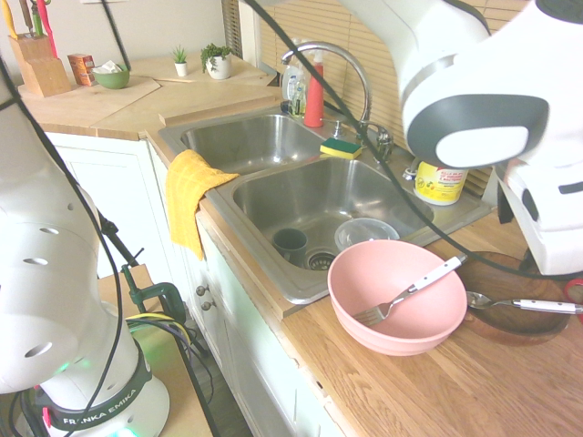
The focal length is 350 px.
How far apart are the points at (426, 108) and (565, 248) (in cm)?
19.4
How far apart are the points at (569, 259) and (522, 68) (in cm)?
19.9
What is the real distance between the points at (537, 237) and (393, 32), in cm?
26.1
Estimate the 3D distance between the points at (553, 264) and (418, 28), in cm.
27.0
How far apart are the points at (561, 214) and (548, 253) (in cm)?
4.5
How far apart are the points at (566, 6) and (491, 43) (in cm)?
4.8
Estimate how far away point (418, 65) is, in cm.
33.0
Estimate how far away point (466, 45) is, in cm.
31.2
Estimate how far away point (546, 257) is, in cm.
35.1
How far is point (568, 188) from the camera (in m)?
0.325
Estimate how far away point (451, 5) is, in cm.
34.8
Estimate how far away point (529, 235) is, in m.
0.397
